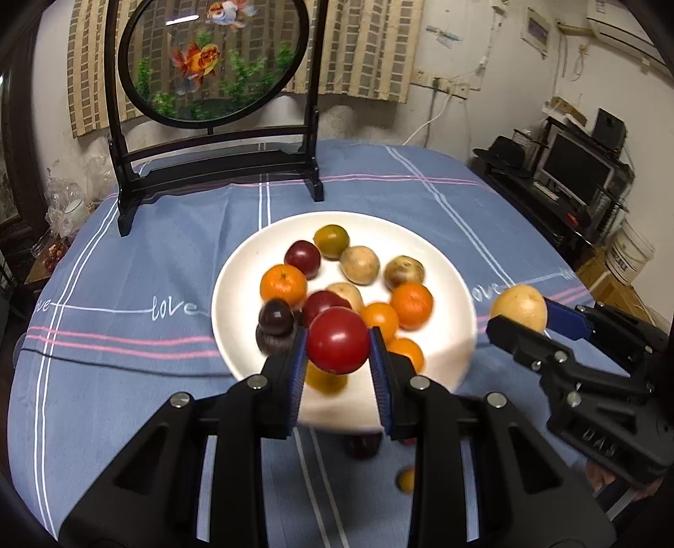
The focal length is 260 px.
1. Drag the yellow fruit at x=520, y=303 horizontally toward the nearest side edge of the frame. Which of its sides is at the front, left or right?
right
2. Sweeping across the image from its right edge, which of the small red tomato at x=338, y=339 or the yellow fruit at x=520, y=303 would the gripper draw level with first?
the yellow fruit
